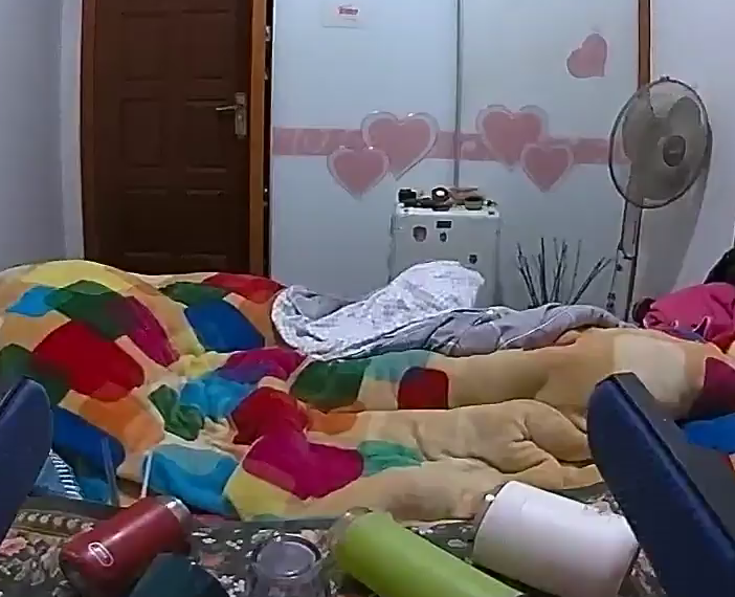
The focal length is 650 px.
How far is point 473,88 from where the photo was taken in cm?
226.7

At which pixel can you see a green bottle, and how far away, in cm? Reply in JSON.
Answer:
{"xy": [423, 580], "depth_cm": 46.9}

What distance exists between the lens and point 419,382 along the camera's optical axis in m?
1.035

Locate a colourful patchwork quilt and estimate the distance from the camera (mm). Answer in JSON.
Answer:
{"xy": [318, 401], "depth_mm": 1025}

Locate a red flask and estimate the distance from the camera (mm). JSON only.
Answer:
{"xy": [125, 544], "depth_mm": 491}

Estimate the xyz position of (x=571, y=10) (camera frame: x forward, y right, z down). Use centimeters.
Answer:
(219.7, 79.9, -106.4)

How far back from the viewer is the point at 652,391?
0.885 meters

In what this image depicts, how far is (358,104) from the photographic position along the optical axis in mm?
2267

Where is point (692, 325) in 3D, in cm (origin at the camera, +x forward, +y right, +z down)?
(142.9, 78.9, 8.9)

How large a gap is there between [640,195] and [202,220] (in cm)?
191.8

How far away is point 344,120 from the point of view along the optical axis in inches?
89.83

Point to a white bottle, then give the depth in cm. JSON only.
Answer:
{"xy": [553, 544], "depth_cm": 48.5}

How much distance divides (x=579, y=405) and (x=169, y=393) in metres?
0.629

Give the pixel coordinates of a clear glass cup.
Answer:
(284, 595)

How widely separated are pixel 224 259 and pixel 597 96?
1.798 meters

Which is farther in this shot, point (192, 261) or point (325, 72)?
point (192, 261)

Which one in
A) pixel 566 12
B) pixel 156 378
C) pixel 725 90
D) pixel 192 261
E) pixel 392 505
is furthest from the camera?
pixel 192 261

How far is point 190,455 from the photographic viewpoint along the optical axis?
2.755ft

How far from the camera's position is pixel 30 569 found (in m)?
0.513

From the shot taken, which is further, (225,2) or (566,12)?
(225,2)

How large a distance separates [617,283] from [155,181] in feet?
6.719

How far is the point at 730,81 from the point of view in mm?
1746
